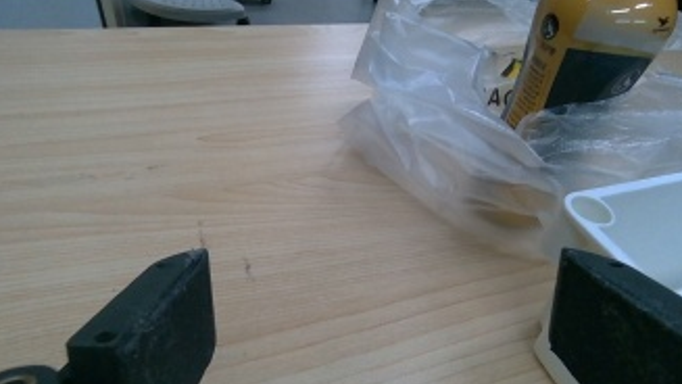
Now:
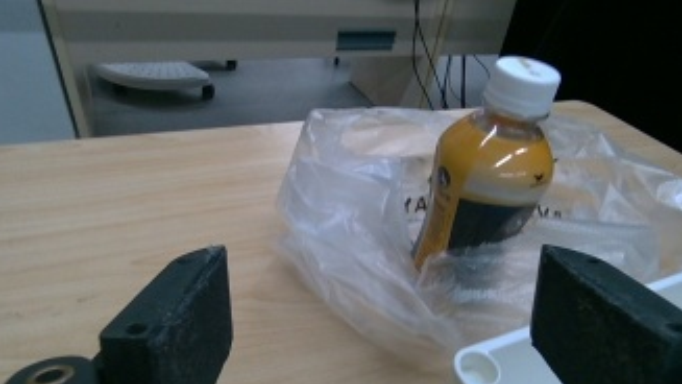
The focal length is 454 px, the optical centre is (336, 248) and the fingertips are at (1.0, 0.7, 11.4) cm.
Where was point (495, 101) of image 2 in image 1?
out of view
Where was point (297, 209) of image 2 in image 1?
[381, 70]
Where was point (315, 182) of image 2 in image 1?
[402, 42]
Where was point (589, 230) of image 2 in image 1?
out of view
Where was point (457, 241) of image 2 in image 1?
[558, 98]
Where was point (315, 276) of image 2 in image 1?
[396, 145]
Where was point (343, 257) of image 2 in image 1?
[435, 110]
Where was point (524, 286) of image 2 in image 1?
[638, 139]
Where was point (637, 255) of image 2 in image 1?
out of view
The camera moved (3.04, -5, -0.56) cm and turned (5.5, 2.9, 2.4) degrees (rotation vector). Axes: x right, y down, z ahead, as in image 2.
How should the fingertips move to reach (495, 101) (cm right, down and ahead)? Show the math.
In image 1: out of view, so can't triangulate
Estimated depth ≈ 20.4 cm
Right of the camera = (x - centre x) · depth / focal length = (495 - 336) · 20.4 / 454 = 7.1 cm
Down from the camera = (y - centre y) · depth / focal length = (101 - 248) · 20.4 / 454 = -6.6 cm
From the fingertips = (right, down, depth) - fingertips = (7.1, -6.6, 20.4) - (1.0, 0.7, 11.4) = (6.1, -7.3, 9.0) cm
Between the fingers? no
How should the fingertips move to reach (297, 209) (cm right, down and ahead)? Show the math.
In image 1: (381, 70)
Lens distortion: small
With the camera's turn undone = (381, 70) rotated by (-5.5, -2.9, -2.4) degrees = (350, 118)
Parallax in y = 118 - 209 = -91 px
Pixels from centre = 118 - 248 = -130 px
Depth = (focal length · move down - pixels from centre · move ahead) / parallax = (454 · (-5) - (-130) · (-0.56)) / (-91) = (-2270 - 72.8) / (-91) = -2342.8 / (-91) = 25.7 cm
Right of the camera = (x - centre x) · depth / focal length = (297 - 336) · 25.7 / 454 = -2.2 cm
Down from the camera = (y - centre y) · depth / focal length = (209 - 248) · 25.7 / 454 = -2.2 cm
From the fingertips = (right, down, depth) - fingertips = (-2.2, -2.2, 25.7) - (1.0, 0.7, 11.4) = (-3.2, -2.9, 14.3) cm
Between the fingers? no
